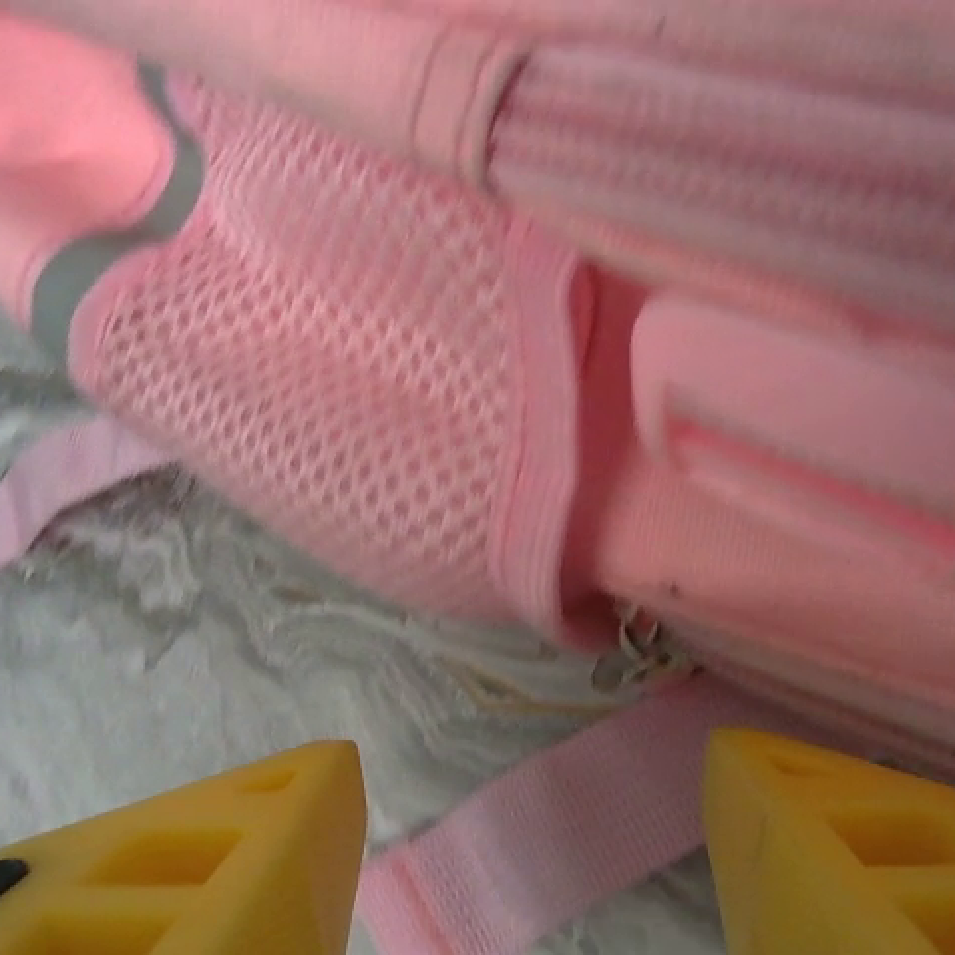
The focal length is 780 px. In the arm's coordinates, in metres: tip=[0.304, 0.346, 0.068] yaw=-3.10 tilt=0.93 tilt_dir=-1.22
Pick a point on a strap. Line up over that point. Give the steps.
Strap: pixel (502, 838)
Going straight down, the gripper lands at: (638, 790)
Error right in the picture ~ -0.026 m
Error up in the picture ~ -0.008 m
Picture right, in the arm's axes = (cos(yaw), sin(yaw)) = (cos(-3.10), sin(-3.10)) = (-0.999, -0.042)
Picture up, in the arm's axes = (-sin(yaw), cos(yaw)) = (0.042, -0.999)
Move = error right * picture right + error up * picture up = -0.026 * (-0.999, -0.042) + (-0.008) * (0.042, -0.999) = (0.026, 0.009) m
Goal = tip + move = (0.304, 0.346) + (0.026, 0.009) = (0.330, 0.355) m
Length of the move = sqrt(0.026**2 + 0.009**2) = 0.028 m
Lined up already (within 0.02 m)? 0.028 >= 0.02, so no
